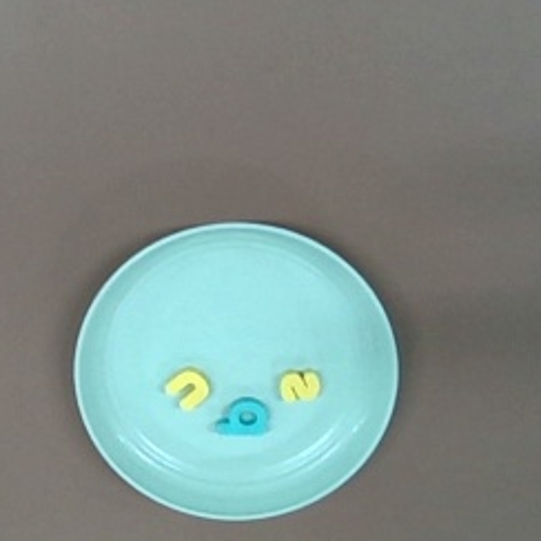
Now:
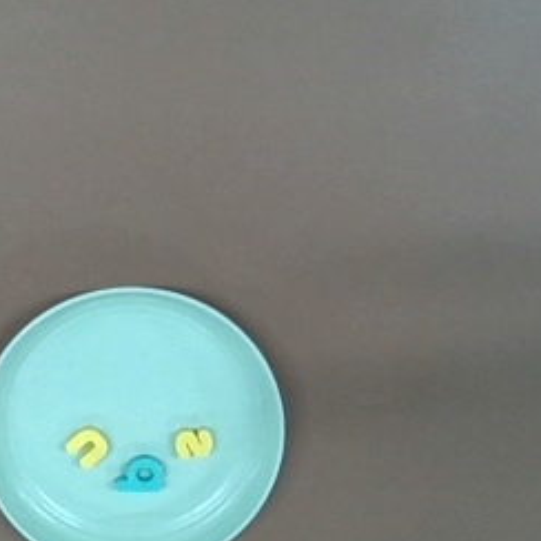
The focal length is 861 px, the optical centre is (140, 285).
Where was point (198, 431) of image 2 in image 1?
[304, 373]
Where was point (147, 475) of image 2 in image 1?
[250, 418]
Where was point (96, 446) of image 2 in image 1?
[197, 388]
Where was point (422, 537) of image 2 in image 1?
out of view
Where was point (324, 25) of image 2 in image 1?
out of view
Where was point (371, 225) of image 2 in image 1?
[500, 151]
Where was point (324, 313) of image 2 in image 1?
[444, 249]
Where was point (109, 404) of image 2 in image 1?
[211, 345]
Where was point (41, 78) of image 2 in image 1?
out of view
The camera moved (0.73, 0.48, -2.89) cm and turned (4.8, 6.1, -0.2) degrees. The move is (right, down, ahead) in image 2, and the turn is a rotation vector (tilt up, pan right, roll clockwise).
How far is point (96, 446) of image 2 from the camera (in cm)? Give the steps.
Match in image 1: (197, 388)
Lens distortion: small
With the camera's turn undone = (197, 388) rotated by (-4.8, -6.1, 0.2) degrees = (105, 462)
Shift in y = 462 − 446 = 16 px
Pixels from centre = 462 − 285 = 177 px
Depth = (focal length × move down − pixels from centre × move ahead) / shift = (861 × 0.48 − 177 × (-2.89)) / 16 = (413.28 − (-511.53)) / 16 = 924.81 / 16 = 57.8 cm
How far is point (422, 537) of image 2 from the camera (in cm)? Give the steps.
Match in image 1: out of view, so can't triangulate
Depth ≈ 60.2 cm
